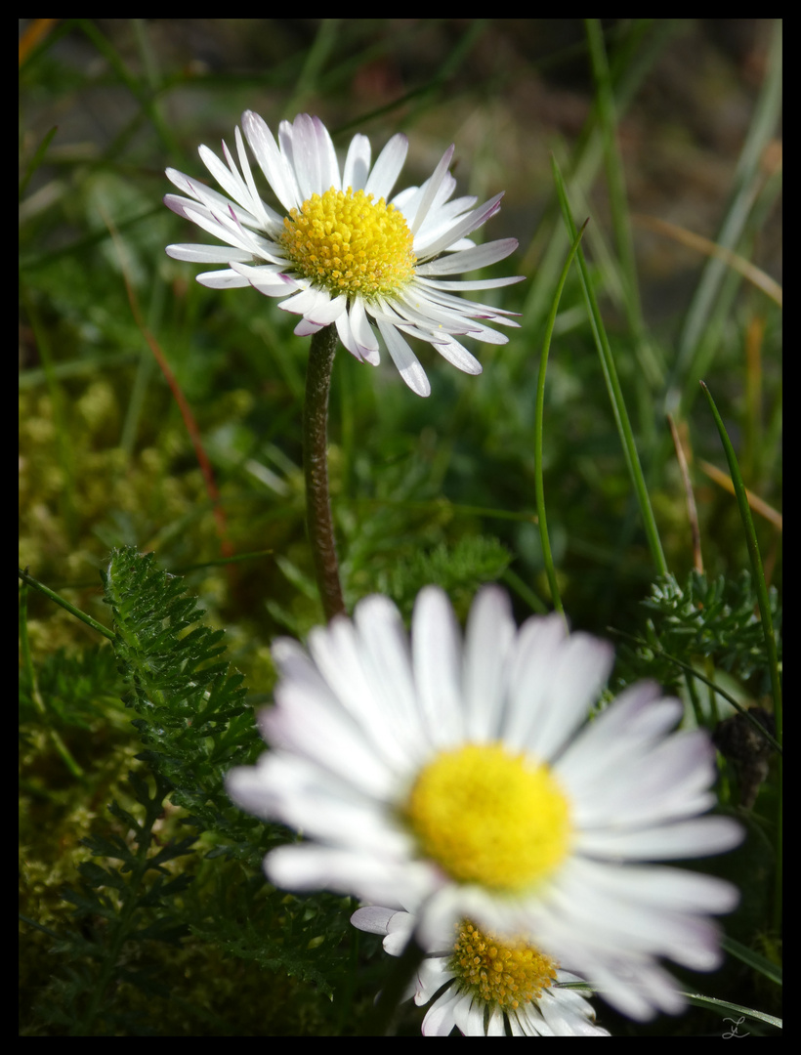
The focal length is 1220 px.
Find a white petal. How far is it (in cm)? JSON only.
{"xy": [439, 664], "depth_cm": 6.4}
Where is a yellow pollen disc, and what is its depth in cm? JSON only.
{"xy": [489, 818], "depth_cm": 5.8}
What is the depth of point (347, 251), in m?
0.08
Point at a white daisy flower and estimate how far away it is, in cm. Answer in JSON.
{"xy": [494, 789], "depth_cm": 5.9}
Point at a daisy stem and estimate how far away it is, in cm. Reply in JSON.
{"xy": [319, 470], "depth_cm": 8.3}
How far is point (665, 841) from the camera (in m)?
0.06
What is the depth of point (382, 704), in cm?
6.1
